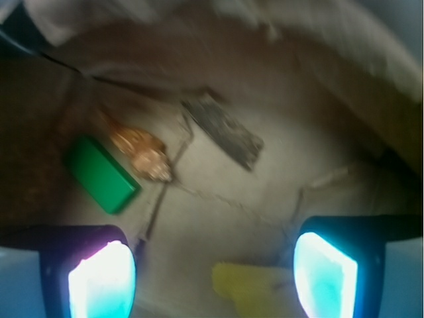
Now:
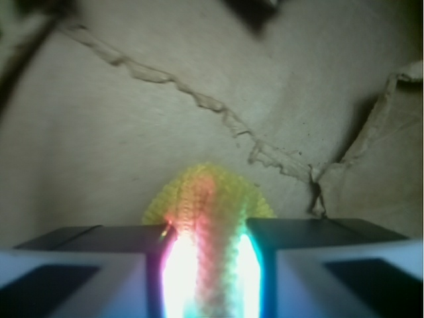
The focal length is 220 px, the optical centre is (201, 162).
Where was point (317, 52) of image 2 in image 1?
[277, 172]
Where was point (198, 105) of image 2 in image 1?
[229, 205]
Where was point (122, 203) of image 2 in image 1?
[206, 248]
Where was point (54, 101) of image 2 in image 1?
[173, 212]
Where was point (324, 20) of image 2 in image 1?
[279, 156]
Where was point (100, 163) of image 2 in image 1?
[195, 234]
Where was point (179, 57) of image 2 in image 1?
[218, 187]
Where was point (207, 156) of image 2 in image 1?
[236, 225]
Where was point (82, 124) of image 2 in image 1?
[186, 220]
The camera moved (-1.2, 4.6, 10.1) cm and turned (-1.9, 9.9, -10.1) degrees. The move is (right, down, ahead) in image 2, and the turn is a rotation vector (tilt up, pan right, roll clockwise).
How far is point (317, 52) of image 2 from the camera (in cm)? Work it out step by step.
Match in image 1: (277, 172)
Lens distortion: too large to triangulate
Depth by eye ≈ 7.0 cm
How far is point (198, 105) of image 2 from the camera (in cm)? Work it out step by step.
Match in image 1: (229, 205)
Lens distortion: small
Without the rotation = (229, 205) rotated by (1.9, -9.9, 10.1) degrees = (184, 198)
Shift in y = 198 - 105 = 93 px
Pixels from centre = 198 - 162 = 36 px
Depth = (focal length × move down - pixels from centre × move ahead) / shift = (220 × 4.6 - 36 × 10.1) / 93 = (1012 - 363.6) / 93 = 648.4 / 93 = 7.0 cm
